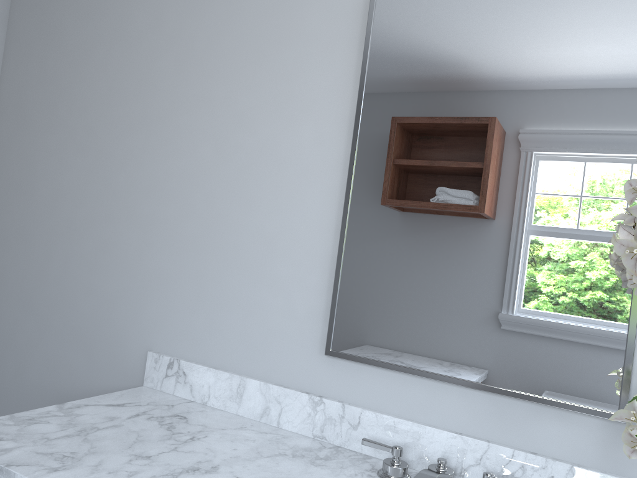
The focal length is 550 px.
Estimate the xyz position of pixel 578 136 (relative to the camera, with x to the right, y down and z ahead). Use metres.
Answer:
(0.57, -0.22, 1.21)

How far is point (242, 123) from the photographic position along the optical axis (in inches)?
65.3

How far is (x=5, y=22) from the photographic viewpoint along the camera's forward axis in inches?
87.9

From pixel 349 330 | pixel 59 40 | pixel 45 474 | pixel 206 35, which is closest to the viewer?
pixel 45 474

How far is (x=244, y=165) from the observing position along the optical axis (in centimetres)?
164

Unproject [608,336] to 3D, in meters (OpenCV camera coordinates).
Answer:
(0.60, 0.20, 1.15)

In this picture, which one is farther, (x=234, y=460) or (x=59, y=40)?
(x=59, y=40)

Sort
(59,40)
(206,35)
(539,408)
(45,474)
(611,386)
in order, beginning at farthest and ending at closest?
(59,40) → (206,35) → (539,408) → (611,386) → (45,474)

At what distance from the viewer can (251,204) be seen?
5.32ft

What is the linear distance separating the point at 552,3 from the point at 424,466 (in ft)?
3.65

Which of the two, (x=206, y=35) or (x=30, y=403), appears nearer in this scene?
(x=206, y=35)

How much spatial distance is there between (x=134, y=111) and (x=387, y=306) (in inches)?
43.9

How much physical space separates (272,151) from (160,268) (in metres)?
0.54

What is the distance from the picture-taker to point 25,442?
119 centimetres

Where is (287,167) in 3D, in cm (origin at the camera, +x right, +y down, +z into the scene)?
(-9, -21, 157)

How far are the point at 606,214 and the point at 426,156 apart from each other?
16.6 inches

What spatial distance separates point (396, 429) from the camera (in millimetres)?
1348

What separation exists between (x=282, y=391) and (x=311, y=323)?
0.67 ft

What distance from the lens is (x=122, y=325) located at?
182cm

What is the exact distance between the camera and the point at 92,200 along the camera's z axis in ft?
6.33

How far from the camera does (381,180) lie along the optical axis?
1412 millimetres

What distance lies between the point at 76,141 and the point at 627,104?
1.74 meters
